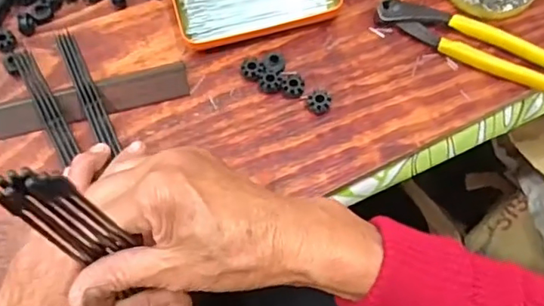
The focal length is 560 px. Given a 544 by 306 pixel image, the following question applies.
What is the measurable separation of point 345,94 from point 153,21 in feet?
0.621

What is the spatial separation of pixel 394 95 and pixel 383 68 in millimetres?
30

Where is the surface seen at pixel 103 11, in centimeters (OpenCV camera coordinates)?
(-15.9, -13.3, 51.2)

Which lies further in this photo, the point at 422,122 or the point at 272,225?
the point at 422,122

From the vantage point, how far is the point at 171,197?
278mm

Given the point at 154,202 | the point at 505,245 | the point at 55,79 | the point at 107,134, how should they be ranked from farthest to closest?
the point at 505,245, the point at 55,79, the point at 107,134, the point at 154,202

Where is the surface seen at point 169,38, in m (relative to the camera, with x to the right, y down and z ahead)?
(-0.093, -0.104, 0.497)

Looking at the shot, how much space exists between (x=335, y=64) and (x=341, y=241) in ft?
0.755

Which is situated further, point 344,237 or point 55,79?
point 55,79

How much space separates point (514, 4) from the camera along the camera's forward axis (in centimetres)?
51.1

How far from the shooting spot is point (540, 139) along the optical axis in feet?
2.399

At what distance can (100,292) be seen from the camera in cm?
29.5

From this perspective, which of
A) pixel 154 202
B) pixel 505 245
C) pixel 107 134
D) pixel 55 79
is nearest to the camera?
pixel 154 202

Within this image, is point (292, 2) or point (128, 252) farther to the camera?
point (292, 2)

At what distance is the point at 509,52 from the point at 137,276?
0.374 metres

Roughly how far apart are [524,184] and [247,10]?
50.1cm

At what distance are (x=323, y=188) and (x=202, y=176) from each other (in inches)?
6.53

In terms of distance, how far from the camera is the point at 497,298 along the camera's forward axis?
0.291 metres

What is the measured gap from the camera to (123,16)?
0.508 meters

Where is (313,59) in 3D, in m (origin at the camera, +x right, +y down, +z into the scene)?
(0.037, -0.082, 0.488)

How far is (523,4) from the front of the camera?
0.511m

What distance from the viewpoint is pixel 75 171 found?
0.399m

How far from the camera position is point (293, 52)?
49.1cm
